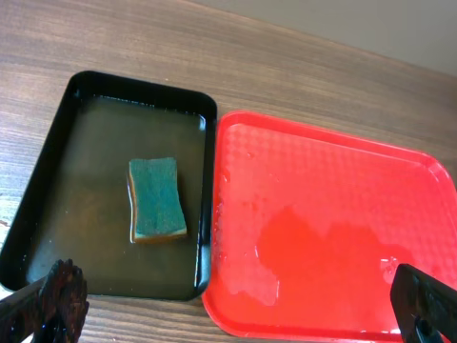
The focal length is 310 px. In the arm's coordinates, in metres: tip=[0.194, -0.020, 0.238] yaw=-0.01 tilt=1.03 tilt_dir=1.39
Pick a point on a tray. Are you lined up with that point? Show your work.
Tray: pixel (56, 171)
Where the gripper would land, going straight down: (167, 335)
Gap right in the image: about -0.144 m
Gap up in the image: about 0.161 m
Image right, in the arm's axes = (cos(yaw), sin(yaw)) = (cos(-0.01), sin(-0.01)) = (1.000, -0.010)
Image up, in the arm's axes = (-sin(yaw), cos(yaw)) = (0.010, 1.000)
Move = gap right * image right + gap up * image up = -0.144 * (1.000, -0.010) + 0.161 * (0.010, 1.000) = (-0.142, 0.162) m
Target = tip + move = (0.194, -0.020) + (-0.142, 0.162) = (0.052, 0.142) m
Distance to move = sqrt((-0.142)^2 + 0.162^2) = 0.215 m
Lined up (within 0.02 m)? 0.215 >= 0.02, so no
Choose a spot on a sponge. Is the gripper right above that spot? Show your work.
Sponge: pixel (156, 198)
Where the gripper would land, going straight down: (167, 335)
Gap right in the image: about -0.030 m
Gap up in the image: about 0.131 m
Image right, in the arm's axes = (cos(yaw), sin(yaw)) = (cos(-0.01), sin(-0.01)) = (1.000, -0.010)
Image up, in the arm's axes = (-sin(yaw), cos(yaw)) = (0.010, 1.000)
Move = gap right * image right + gap up * image up = -0.030 * (1.000, -0.010) + 0.131 * (0.010, 1.000) = (-0.029, 0.131) m
Target = tip + move = (0.194, -0.020) + (-0.029, 0.131) = (0.165, 0.111) m
Distance to move = sqrt((-0.029)^2 + 0.131^2) = 0.134 m
Lined up (within 0.02 m)? 0.134 >= 0.02, so no
